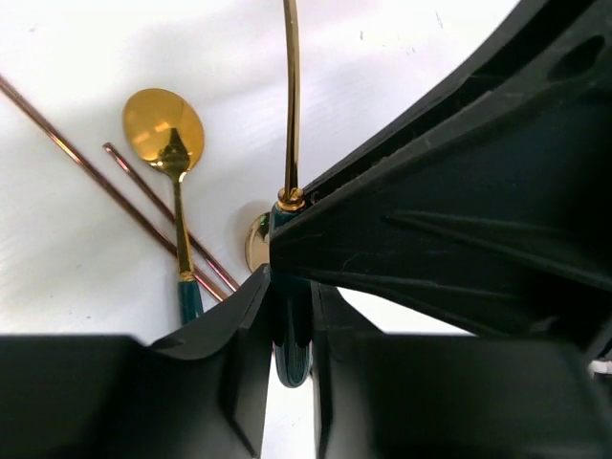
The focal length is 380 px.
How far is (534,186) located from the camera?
0.253ft

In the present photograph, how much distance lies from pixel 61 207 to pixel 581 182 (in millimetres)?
194

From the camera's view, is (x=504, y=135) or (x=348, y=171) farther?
(x=348, y=171)

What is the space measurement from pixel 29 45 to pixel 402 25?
27.7 centimetres

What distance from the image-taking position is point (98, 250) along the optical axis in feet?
0.592

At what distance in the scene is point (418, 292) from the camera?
0.099 m

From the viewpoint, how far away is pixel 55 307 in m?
0.170

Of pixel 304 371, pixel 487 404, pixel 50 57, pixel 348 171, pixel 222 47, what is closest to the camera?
pixel 487 404

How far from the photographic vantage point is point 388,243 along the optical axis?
94 millimetres

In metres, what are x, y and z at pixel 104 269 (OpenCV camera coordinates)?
(-0.098, 0.018, 0.182)

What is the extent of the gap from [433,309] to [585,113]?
0.054 metres

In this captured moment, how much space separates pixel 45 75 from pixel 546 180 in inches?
7.83

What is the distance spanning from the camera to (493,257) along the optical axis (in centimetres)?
9.0

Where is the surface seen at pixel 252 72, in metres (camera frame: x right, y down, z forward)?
(-0.033, -0.100, 0.232)

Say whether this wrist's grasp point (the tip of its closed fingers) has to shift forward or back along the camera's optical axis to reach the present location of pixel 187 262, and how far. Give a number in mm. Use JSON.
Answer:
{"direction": "forward", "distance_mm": 50}

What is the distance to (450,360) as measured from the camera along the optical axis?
3.2cm

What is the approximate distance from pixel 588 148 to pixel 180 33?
0.670ft

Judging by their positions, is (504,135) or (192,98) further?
(192,98)

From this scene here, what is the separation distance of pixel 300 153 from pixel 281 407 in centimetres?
17.0

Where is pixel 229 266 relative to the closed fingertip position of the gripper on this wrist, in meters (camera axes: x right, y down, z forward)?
(-0.039, 0.003, 0.075)

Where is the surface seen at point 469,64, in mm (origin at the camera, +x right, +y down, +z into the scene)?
(40, -42, 92)

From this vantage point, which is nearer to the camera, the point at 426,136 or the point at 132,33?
the point at 426,136

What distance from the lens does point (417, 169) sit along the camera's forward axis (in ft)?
0.264

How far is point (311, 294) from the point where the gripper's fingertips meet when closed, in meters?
0.033

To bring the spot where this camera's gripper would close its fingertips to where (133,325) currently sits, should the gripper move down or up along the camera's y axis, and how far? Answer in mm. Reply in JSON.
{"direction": "down", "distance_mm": 31}

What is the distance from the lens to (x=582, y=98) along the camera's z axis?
2.46 inches

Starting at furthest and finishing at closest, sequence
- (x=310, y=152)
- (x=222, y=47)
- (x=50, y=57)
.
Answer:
1. (x=310, y=152)
2. (x=222, y=47)
3. (x=50, y=57)
